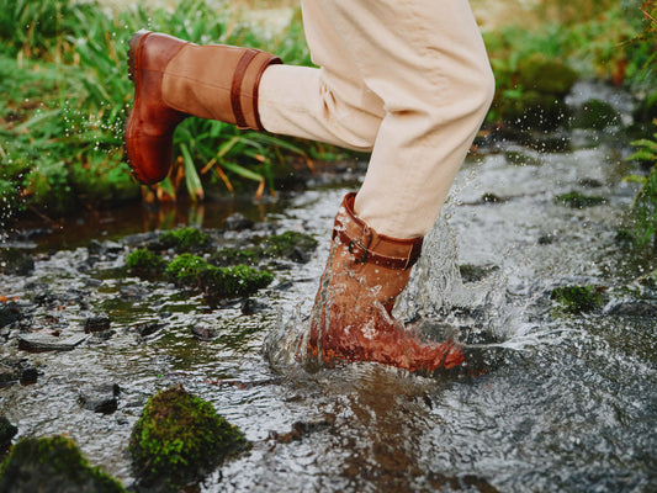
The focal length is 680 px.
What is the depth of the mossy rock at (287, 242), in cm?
349.4
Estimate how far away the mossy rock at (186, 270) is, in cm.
305.1
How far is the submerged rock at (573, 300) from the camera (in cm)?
260.4
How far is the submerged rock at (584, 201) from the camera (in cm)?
423.0
